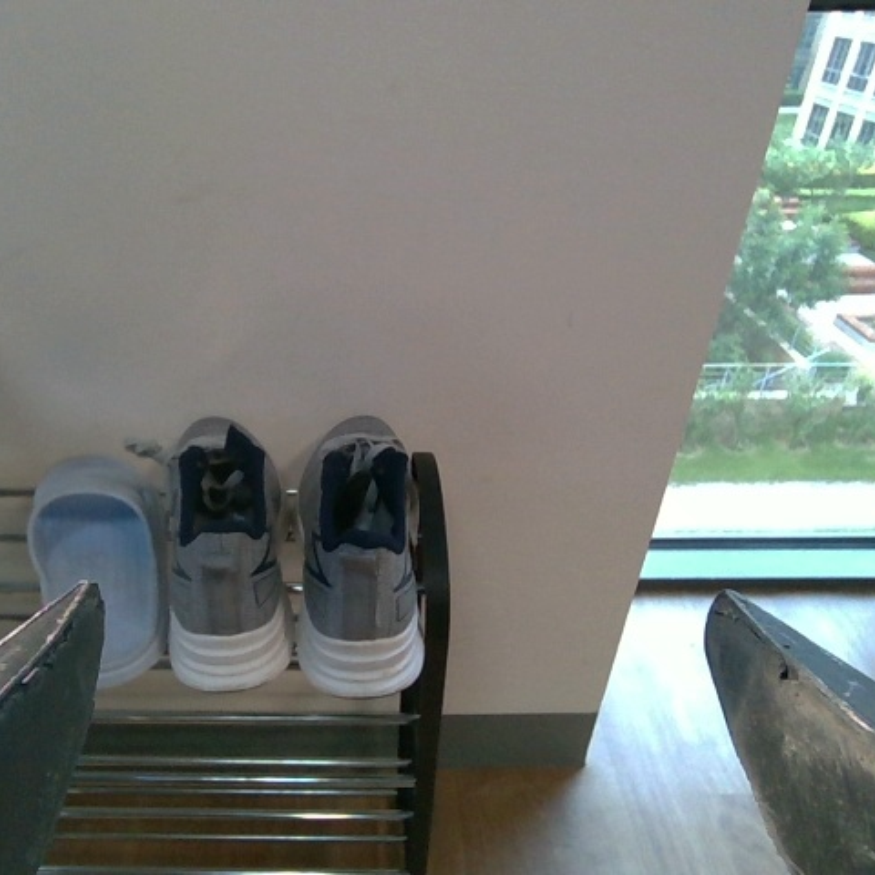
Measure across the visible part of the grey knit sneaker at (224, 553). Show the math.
Physical size ~ 7.2 cm
Endpoints: (173, 554), (275, 553)
Apparent size = sqrt((275 - 173)**2 + (554 - 553)**2) = 102 px
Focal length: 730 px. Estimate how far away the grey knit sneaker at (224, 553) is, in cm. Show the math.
Distance = focal length * physical size / apparent size = 730 * 7.2 / 102 = 51.5 cm
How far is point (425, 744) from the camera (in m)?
0.582
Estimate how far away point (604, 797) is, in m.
0.949
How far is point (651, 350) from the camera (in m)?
0.632
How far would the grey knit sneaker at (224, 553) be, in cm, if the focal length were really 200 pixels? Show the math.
Distance = focal length * physical size / apparent size = 200 * 7.2 / 102 = 14.1 cm
